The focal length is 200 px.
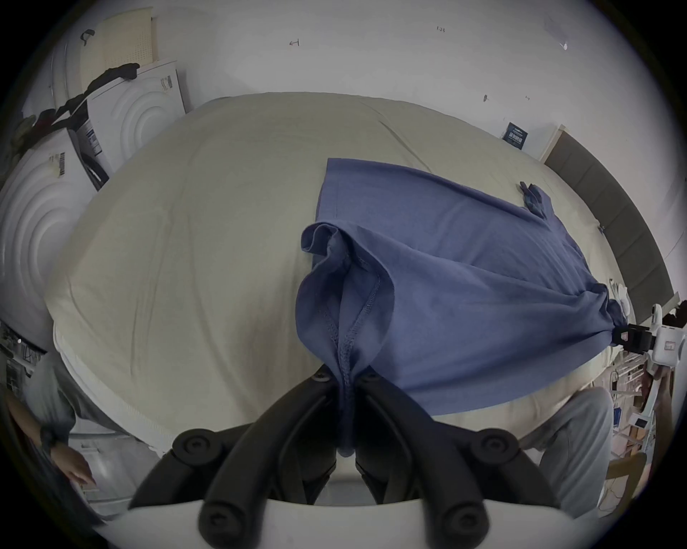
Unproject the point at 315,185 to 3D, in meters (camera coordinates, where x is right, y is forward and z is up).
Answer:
(-0.039, 0.256, 0.121)

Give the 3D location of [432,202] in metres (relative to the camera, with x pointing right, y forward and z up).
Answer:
(0.122, 0.250, 0.100)

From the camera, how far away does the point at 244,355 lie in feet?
0.48

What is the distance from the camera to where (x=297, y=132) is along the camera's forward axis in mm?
349

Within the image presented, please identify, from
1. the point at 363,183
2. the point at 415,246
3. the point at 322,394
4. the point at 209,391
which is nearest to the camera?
the point at 322,394

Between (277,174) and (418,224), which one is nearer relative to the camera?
(418,224)

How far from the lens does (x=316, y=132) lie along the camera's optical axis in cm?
35.1

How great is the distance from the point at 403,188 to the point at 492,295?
0.18 m

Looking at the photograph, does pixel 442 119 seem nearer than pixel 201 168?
No

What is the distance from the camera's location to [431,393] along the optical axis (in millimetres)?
142

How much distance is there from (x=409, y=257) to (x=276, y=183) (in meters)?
0.20

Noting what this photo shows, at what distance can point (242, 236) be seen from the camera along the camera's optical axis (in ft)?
0.67

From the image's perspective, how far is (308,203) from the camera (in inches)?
9.31

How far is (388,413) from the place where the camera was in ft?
0.20

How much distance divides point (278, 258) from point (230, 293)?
2.33 inches

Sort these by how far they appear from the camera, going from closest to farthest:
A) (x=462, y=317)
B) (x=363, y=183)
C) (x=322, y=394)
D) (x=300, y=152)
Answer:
(x=322, y=394)
(x=462, y=317)
(x=363, y=183)
(x=300, y=152)

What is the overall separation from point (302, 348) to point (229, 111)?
2.512 ft

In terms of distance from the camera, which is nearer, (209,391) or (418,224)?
(209,391)

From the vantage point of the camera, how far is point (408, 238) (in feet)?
0.70

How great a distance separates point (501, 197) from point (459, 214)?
0.618 ft

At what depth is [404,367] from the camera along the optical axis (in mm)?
144

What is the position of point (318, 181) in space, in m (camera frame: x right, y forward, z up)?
(-0.035, 0.261, 0.129)

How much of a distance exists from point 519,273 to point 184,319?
39.3cm
